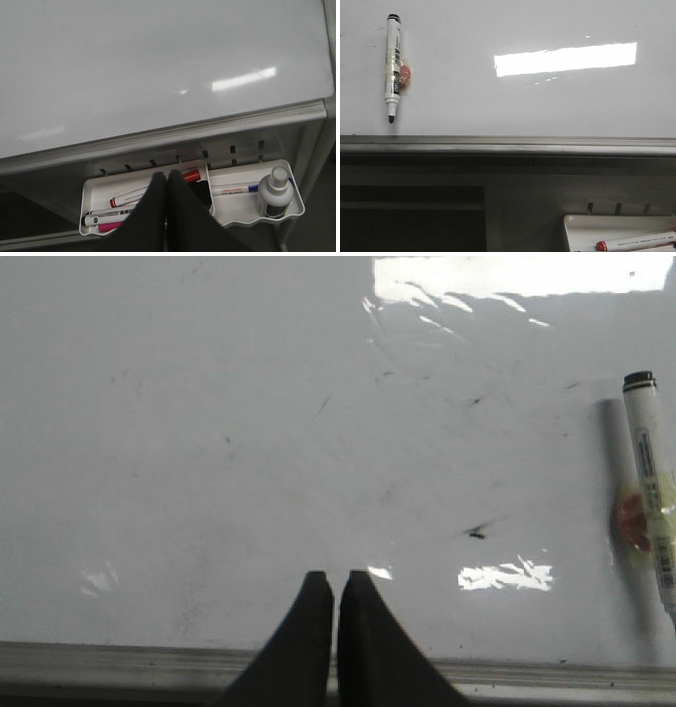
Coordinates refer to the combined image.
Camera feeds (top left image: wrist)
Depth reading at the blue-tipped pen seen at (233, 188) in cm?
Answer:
39.2
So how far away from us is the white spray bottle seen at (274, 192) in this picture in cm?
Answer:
29.8
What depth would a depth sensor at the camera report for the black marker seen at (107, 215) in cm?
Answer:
38.0
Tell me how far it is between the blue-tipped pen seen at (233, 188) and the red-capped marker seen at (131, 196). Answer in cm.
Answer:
15.4
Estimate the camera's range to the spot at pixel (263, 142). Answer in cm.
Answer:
34.4
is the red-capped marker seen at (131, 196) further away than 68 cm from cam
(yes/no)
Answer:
no
